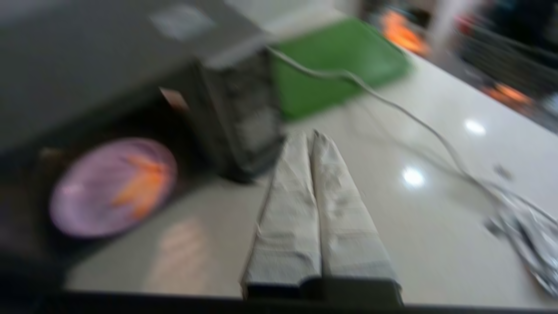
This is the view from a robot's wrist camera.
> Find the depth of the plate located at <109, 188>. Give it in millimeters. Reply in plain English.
Its depth is about 517 millimeters.
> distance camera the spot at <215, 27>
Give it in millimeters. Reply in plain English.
It's about 400 millimeters away.
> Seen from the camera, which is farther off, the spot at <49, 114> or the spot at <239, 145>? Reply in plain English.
The spot at <239, 145>, it's more distant.
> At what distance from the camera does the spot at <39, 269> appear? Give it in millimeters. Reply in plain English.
I'd say 420 millimeters.
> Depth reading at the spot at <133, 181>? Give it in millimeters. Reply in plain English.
Somewhere near 522 millimeters.
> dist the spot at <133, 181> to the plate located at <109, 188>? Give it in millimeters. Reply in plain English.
approx 44 millimeters
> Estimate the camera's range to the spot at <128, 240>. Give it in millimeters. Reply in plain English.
Around 534 millimeters.
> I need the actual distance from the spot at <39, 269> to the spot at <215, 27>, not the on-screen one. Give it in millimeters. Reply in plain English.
roughly 448 millimeters
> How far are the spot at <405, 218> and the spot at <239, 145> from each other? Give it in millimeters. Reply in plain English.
Just about 334 millimeters.
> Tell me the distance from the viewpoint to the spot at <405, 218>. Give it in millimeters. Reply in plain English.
The camera is 522 millimeters from the spot at <405, 218>.
